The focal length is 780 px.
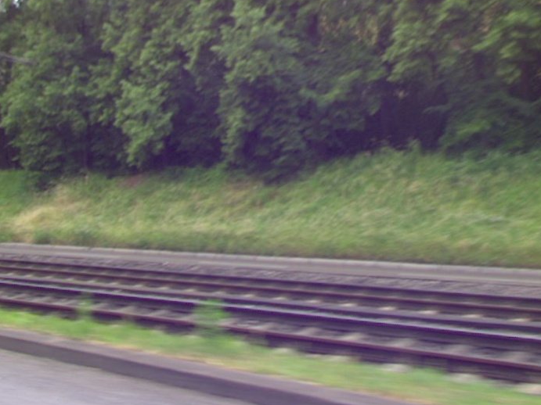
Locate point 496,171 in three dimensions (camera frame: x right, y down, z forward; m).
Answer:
(7.47, -1.01, 25.99)

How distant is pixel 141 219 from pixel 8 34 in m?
16.7

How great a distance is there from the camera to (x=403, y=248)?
23042 millimetres

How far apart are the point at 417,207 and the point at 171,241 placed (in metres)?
8.77

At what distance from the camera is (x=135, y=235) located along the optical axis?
2900cm

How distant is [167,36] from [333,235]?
45.1 ft

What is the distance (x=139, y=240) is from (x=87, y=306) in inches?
658

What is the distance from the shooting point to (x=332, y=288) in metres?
14.3

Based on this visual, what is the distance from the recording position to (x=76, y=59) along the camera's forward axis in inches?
1521

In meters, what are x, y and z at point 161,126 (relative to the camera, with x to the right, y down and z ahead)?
(-4.43, -3.01, 31.61)

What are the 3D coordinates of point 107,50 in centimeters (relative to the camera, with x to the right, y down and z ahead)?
(-741, -676, 3522)

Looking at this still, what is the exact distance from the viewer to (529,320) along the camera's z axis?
34.8 feet

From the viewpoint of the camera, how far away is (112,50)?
3524 centimetres

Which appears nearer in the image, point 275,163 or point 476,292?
point 476,292

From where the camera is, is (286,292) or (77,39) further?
(77,39)

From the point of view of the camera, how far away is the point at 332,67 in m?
29.9

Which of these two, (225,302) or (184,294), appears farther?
(184,294)

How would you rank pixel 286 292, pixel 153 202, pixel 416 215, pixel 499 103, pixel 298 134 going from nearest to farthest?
pixel 286 292 → pixel 416 215 → pixel 499 103 → pixel 298 134 → pixel 153 202

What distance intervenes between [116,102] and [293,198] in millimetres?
10228

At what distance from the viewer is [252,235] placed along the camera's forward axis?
26155mm

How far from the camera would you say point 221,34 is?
104 feet

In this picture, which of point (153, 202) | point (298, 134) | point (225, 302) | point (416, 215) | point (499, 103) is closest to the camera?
point (225, 302)

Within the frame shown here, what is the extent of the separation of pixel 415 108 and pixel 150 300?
2778cm
